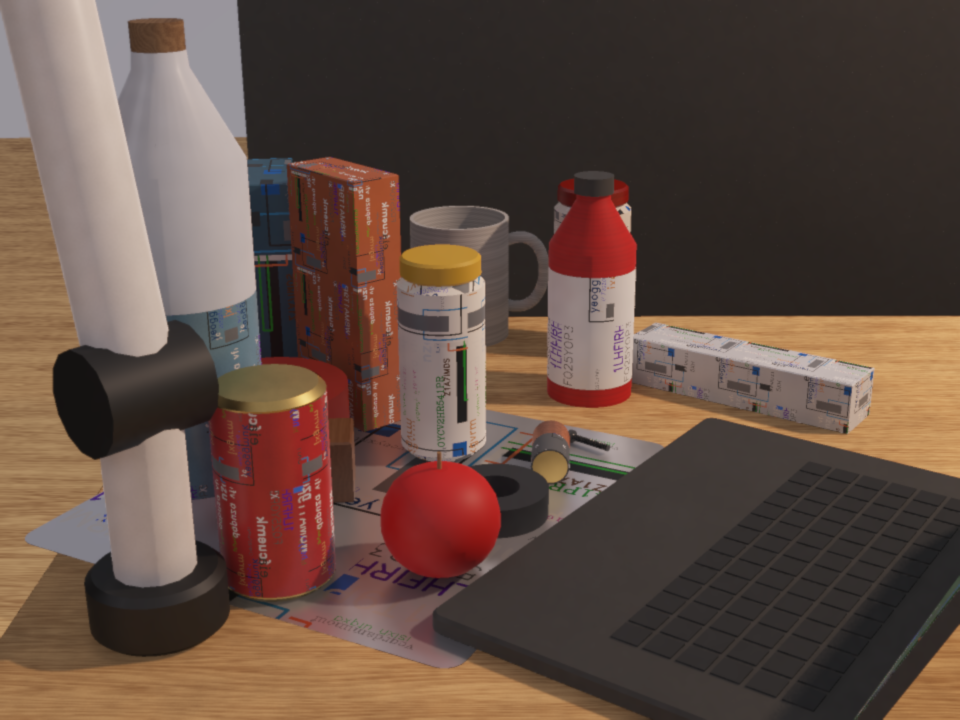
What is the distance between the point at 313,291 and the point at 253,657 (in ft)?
1.152

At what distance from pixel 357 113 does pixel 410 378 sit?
0.594 metres

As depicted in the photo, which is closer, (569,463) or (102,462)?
(102,462)

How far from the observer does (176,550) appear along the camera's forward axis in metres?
0.673

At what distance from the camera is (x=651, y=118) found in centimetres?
139.3

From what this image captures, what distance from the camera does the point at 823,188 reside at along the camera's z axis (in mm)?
1416

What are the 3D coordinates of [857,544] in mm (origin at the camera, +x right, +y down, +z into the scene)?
(223, 109, 758)

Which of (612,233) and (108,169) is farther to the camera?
(612,233)

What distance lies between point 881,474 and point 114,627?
0.495 m

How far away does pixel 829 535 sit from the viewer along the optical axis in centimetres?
76.8

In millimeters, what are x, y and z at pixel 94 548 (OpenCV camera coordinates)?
(-236, 116, 785)

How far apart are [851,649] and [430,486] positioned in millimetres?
241

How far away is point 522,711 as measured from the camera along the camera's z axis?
0.628m

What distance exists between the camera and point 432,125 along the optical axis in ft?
4.593

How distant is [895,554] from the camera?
29.36 inches

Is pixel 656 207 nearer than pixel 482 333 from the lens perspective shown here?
No

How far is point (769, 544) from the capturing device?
0.757 meters
